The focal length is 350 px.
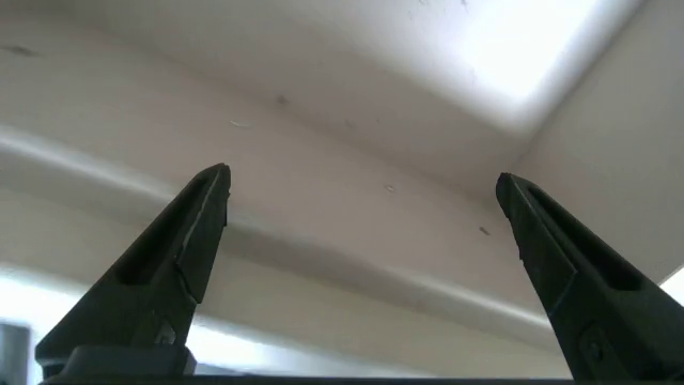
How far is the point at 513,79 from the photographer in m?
0.25

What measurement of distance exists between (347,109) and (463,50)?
87mm

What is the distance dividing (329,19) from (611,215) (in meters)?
0.20

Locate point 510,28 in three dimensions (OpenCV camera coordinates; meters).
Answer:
(0.112, -0.108, 0.230)

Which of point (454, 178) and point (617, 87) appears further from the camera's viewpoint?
point (454, 178)

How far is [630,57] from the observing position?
212 mm

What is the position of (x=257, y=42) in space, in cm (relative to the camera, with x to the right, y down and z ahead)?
(-5.4, -9.6, 22.5)

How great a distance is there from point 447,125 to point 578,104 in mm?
87

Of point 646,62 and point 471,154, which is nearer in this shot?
point 646,62

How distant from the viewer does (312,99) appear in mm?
245

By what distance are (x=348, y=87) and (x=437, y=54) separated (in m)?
0.06

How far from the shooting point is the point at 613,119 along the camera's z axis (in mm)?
213

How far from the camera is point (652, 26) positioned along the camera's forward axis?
0.668ft

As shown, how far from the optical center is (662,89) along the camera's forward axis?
0.19 m

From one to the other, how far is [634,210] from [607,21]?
4.91 inches

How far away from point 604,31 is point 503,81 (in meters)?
0.07

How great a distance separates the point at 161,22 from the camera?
21.5cm

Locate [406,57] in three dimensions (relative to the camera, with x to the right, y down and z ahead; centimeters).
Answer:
(4.5, -9.1, 23.8)

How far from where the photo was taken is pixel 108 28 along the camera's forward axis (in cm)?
21.4

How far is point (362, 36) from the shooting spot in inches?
9.01
